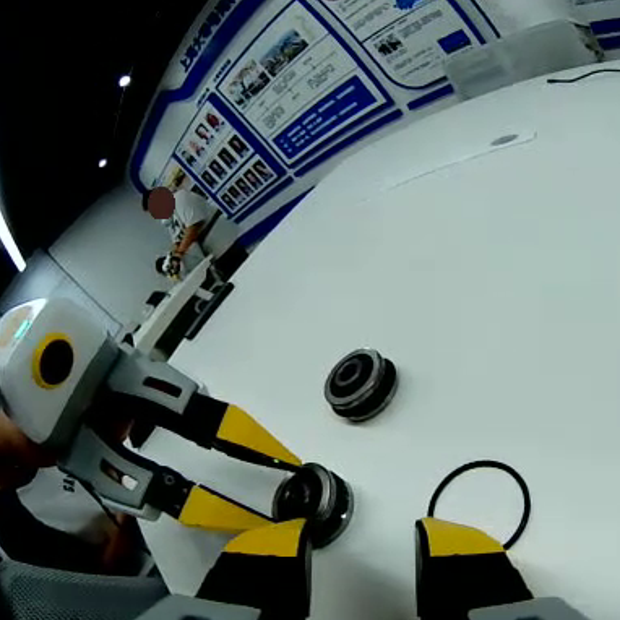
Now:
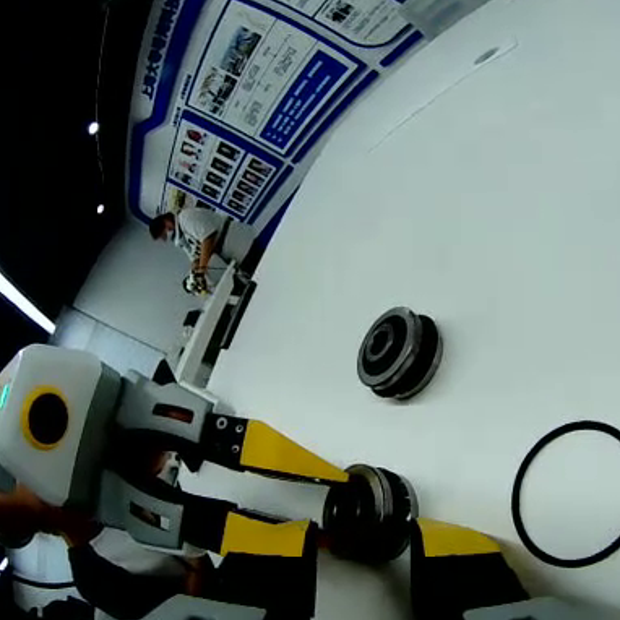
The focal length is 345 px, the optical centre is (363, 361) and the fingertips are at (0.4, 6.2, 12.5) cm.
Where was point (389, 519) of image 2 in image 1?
[332, 509]
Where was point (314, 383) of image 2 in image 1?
[278, 392]
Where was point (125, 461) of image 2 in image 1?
[102, 422]
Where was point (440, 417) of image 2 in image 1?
[384, 441]
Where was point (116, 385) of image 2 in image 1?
[114, 352]
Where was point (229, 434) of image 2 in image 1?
[209, 412]
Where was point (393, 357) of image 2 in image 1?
[357, 387]
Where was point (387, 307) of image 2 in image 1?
[359, 346]
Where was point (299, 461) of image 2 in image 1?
[267, 445]
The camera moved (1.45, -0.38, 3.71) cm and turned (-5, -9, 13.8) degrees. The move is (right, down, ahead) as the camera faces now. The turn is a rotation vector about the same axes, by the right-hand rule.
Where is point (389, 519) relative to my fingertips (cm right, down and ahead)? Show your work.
Same point in image 1: (332, 509)
Lens distortion: noticeable, but triangulation still works here
Without the rotation = (332, 509) rotated by (5, 9, -13.8) degrees = (418, 472)
Disparity in y = 472 − 519 = -47 px
Pixels from centre = 472 − 361 = 111 px
Depth = (focal length × move down − pixels from centre × move ahead) ÷ disparity = (345 × (-0.38) − 111 × 3.71) ÷ (-47) = (-131.1 − 411.81) ÷ (-47) = -542.91 ÷ (-47) = 11.6 cm
Right of the camera ≈ 0.9 cm
Down from the camera ≈ 5.8 cm
Offset = (right, down, depth) − fingertips = (0.9, 5.8, 11.6) − (0.4, 6.2, 12.5) = (0.5, -0.4, -0.9) cm
Between the fingers? yes
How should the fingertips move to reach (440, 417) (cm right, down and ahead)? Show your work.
Same point in image 1: (384, 441)
Lens distortion: small
Without the rotation = (384, 441) rotated by (5, 9, -13.8) degrees = (453, 398)
Disparity in y = 398 − 417 = -19 px
Pixels from centre = 398 − 361 = 37 px
Depth = (focal length × move down − pixels from centre × move ahead) ÷ disparity = (345 × (-0.38) − 37 × 3.71) ÷ (-19) = (-131.1 − 137.27) ÷ (-19) = -268.37 ÷ (-19) = 14.1 cm
Right of the camera = (x − centre x) × depth ÷ focal length = (440 − 363) × 14.1 ÷ 345 = 3.1 cm
Down from the camera = (y − centre y) × depth ÷ focal length = (417 − 361) × 14.1 ÷ 345 = 2.3 cm
Offset = (right, down, depth) − fingertips = (3.1, 2.3, 14.1) − (0.4, 6.2, 12.5) = (2.7, -3.9, 1.6) cm
Between the fingers? no
